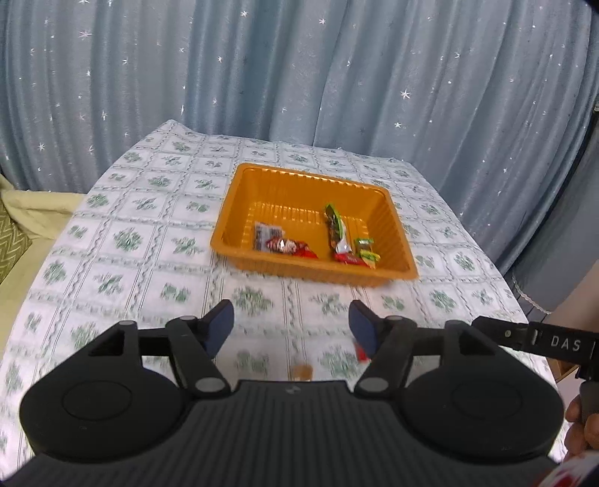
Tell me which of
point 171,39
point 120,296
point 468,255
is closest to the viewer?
point 120,296

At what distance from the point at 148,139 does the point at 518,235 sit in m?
1.638

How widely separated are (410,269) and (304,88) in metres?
0.564

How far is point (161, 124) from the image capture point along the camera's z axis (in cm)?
72.3

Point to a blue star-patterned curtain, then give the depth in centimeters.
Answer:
(300, 75), 65.0 centimeters

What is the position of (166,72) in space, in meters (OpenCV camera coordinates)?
(-0.349, -0.457, 0.621)

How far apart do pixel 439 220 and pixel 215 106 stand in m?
0.671

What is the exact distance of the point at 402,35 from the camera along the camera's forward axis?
604 mm

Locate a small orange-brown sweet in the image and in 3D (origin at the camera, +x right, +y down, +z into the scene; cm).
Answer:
(302, 372), at (1.2, 14.7, 28.1)

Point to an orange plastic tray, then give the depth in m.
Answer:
[378,195], 0.487 m

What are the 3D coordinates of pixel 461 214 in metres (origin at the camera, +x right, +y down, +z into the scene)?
(0.671, -0.092, 0.964)

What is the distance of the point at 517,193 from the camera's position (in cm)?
99.8

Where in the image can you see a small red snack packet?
(361, 352)

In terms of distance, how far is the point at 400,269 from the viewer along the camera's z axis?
1.231 feet

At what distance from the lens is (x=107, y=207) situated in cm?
41.8

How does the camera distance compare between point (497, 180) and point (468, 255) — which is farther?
point (497, 180)

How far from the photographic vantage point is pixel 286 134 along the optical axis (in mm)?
764

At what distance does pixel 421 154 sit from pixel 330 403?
1016mm

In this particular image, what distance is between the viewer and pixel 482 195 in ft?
3.467

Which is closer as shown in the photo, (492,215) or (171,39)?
(171,39)

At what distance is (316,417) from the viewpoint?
0.163 feet
